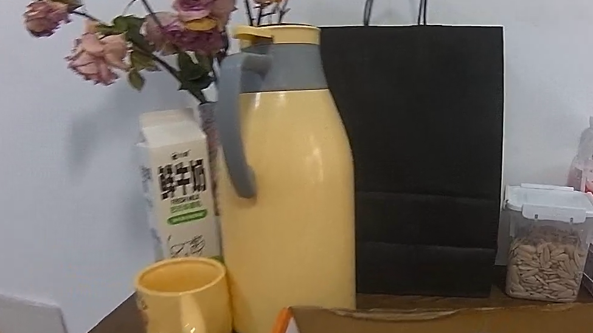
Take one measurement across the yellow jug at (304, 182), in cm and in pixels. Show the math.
Physical size ≈ 13.0 cm
Opposite edges: (218, 185), (353, 181)
Apparent size = sqrt((353 - 218)^2 + (185 - 181)^2) = 135 px
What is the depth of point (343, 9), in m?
0.58
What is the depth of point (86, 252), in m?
0.79
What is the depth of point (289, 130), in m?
0.40
